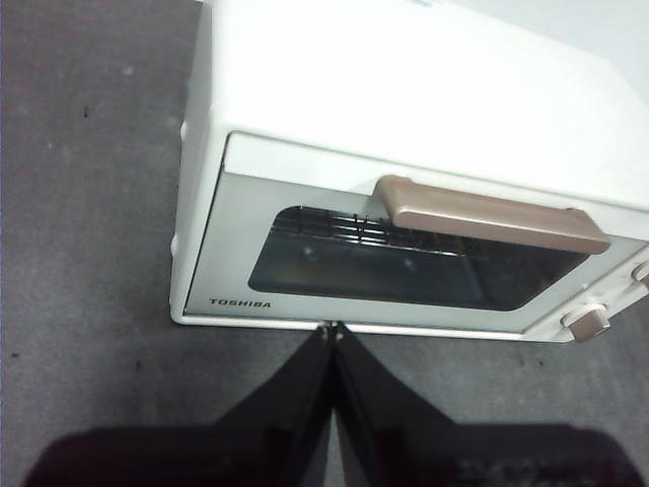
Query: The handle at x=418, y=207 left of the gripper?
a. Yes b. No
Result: b
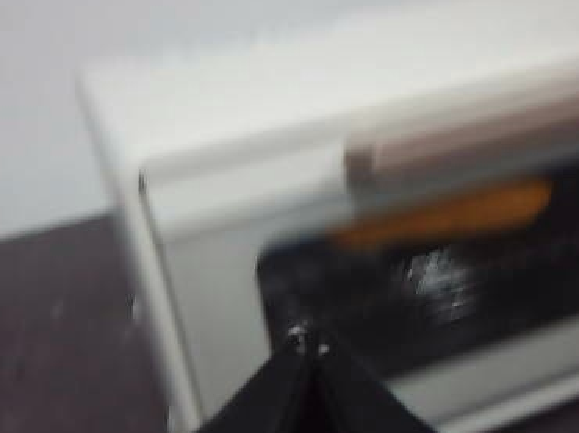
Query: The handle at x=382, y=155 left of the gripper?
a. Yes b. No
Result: b
